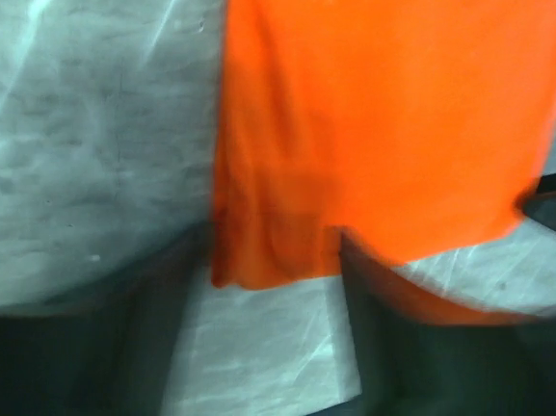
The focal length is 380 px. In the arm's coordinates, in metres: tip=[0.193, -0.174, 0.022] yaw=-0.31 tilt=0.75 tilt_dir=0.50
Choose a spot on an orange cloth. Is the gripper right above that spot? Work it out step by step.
Orange cloth: at (397, 84)
Where the gripper would land: (249, 220)
Offset right in the picture: about 0.082 m
Offset up in the picture: about 0.052 m
Picture right, in the arm's axes = (cos(yaw), sin(yaw)) = (cos(-0.31), sin(-0.31)) = (0.952, -0.305)
Picture up, in the arm's axes = (-sin(yaw), cos(yaw)) = (0.305, 0.952)
Move = offset right * picture right + offset up * picture up = 0.082 * (0.952, -0.305) + 0.052 * (0.305, 0.952) = (0.094, 0.024) m
Target = tip + move = (0.193, -0.174) + (0.094, 0.024) = (0.287, -0.150) m
Distance to move = sqrt(0.094^2 + 0.024^2) = 0.097 m
Lined up (within 0.02 m)? 0.097 >= 0.02, so no
